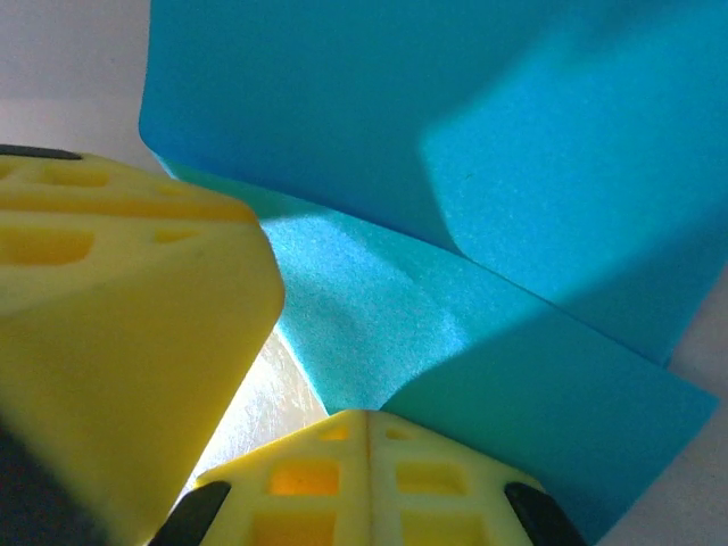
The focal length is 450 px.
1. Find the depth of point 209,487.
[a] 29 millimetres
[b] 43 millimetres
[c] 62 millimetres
c
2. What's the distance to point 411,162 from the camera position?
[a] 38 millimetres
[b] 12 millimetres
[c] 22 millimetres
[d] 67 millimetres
d
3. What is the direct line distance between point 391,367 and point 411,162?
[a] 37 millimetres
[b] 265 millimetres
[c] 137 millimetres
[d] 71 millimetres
a
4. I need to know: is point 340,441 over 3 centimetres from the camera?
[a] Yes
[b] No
a
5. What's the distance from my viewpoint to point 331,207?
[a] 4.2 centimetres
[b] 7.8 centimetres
b
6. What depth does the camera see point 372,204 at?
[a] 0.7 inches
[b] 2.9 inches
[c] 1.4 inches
b
